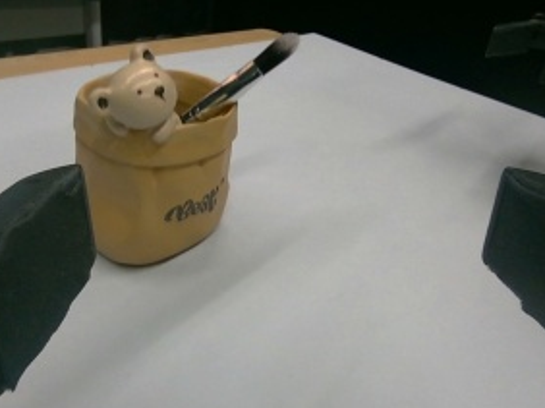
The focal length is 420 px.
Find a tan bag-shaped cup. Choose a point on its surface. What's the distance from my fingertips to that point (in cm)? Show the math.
Where the fingertips would meet: at (296, 206), depth ~ 11.2 cm
Tan bag-shaped cup: at (155, 184), depth ~ 19.0 cm
Ahead = object depth - fingertip depth = 19.0 - 11.2 = 7.8 cm
Right of the fingertips ~ -5.7 cm
Down from the fingertips ~ -0.9 cm
Total distance = sqrt(ahead**2 + right**2 + down**2) = sqrt(7.8**2 + (-5.7)**2 + (-0.9)**2) = 9.7 cm
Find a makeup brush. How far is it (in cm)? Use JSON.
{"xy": [234, 86], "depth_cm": 20.8}
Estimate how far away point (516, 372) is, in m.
0.20
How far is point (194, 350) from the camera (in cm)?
18.3
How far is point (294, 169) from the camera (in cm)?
32.7
